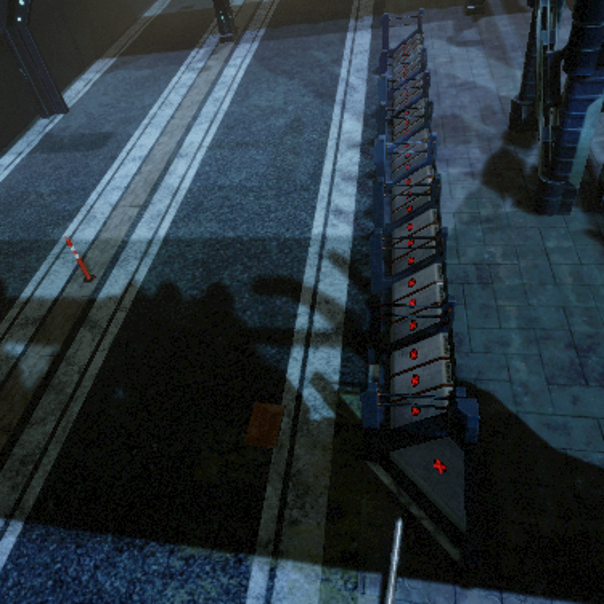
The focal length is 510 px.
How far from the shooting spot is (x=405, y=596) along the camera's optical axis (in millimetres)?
5254

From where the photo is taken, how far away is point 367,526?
570 cm

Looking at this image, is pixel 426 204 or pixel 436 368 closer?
pixel 436 368

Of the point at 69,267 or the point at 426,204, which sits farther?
the point at 69,267

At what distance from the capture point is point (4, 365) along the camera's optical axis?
7812 mm

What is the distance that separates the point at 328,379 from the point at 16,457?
166 inches

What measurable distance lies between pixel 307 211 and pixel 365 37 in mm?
8257

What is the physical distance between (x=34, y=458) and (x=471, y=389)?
18.5ft

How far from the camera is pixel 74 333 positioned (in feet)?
26.6

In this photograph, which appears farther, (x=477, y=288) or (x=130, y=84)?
(x=130, y=84)

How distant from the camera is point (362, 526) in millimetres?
5708

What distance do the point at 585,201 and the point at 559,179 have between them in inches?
40.0

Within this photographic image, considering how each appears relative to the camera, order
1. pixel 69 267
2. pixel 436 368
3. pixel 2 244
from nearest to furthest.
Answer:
pixel 436 368 < pixel 69 267 < pixel 2 244

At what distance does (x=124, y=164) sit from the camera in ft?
37.7

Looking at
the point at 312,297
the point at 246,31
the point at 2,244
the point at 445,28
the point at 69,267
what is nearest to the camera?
the point at 312,297

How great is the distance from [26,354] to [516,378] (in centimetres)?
704

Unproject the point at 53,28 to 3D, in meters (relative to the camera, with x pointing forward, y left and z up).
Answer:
(14.50, 7.60, 8.39)

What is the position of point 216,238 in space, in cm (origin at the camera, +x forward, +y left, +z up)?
(923, 159, 119)

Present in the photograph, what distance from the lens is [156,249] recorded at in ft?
30.3

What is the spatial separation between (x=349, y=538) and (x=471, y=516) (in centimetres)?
126

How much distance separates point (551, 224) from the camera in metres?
8.41

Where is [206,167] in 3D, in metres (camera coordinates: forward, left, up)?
(10.92, 2.12, 2.97)

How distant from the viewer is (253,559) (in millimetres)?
5600
